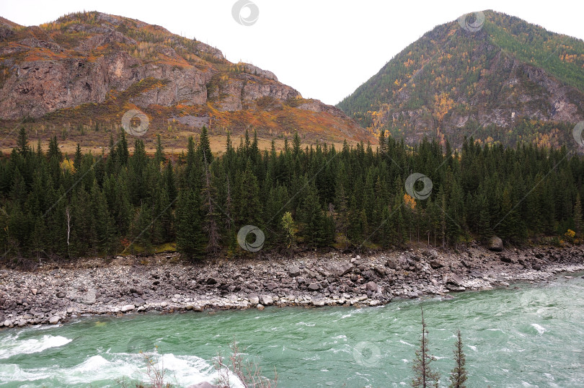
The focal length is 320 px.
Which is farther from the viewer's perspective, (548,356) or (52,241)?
(52,241)

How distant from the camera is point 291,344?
80.2 feet

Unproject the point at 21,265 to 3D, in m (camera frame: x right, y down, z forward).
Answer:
(-36.86, 9.77, 43.56)

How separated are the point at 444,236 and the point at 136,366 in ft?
177

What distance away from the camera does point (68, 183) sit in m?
64.1

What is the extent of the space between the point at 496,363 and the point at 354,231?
3387 centimetres

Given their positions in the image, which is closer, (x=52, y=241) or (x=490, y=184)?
(x=52, y=241)

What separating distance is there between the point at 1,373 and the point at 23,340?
6.82 metres

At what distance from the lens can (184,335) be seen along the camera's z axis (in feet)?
87.7

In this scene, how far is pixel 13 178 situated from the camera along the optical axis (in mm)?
63812

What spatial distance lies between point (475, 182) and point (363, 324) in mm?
66254

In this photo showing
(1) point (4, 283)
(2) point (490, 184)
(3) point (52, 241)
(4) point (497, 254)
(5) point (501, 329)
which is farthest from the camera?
(2) point (490, 184)

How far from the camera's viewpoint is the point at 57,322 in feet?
99.5

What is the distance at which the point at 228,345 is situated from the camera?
24125mm

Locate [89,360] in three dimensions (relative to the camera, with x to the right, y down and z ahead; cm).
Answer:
(-1382, 1135, 2186)

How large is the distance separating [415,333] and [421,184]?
193 ft

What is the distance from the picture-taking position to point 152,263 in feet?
155

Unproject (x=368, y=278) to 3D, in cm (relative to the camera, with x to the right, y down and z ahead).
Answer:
(1020, 1126, 4291)

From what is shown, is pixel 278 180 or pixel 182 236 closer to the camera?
pixel 182 236

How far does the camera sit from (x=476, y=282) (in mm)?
42531

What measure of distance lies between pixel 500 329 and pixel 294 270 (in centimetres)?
2475

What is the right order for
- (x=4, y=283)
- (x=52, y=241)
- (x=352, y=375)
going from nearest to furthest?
(x=352, y=375)
(x=4, y=283)
(x=52, y=241)

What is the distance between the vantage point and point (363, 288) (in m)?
39.5
